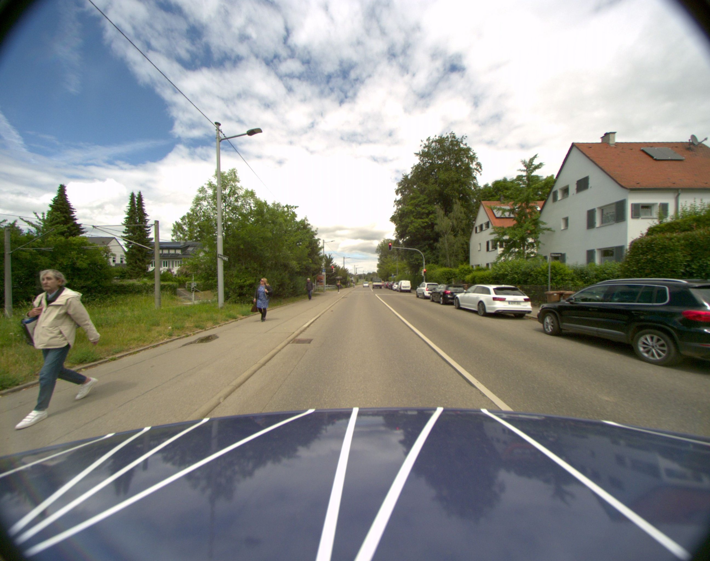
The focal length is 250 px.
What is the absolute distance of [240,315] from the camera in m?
10.9

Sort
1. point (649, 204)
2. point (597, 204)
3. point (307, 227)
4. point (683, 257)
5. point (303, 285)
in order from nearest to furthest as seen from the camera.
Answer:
point (683, 257), point (649, 204), point (597, 204), point (303, 285), point (307, 227)

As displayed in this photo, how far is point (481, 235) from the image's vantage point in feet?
110

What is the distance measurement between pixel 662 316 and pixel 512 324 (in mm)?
5796

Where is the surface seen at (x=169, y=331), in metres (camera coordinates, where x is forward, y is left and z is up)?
(7.21, 5.40, -1.40)

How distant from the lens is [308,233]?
79.4 feet

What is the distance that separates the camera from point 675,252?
748 centimetres

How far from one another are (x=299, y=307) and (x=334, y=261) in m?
33.8

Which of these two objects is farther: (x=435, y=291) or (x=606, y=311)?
(x=435, y=291)

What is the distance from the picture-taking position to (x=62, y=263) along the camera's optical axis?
22.0 metres

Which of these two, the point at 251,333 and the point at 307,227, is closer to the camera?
the point at 251,333

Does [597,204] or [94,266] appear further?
[94,266]

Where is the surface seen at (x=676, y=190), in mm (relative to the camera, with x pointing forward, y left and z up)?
(14950, -19191, 5568)

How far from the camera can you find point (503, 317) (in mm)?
12242

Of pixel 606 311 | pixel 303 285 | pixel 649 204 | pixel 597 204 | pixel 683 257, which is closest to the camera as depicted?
pixel 606 311

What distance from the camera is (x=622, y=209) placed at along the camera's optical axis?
15.4 m

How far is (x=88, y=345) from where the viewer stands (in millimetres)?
3091

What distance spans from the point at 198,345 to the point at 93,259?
27.8 metres

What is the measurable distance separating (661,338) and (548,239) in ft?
67.0

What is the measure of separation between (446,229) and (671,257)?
33.9 meters

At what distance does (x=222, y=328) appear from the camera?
874 cm

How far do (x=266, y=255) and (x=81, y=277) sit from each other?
77.0ft

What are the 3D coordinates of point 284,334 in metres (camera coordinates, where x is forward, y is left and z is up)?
(7.74, 2.22, -1.60)
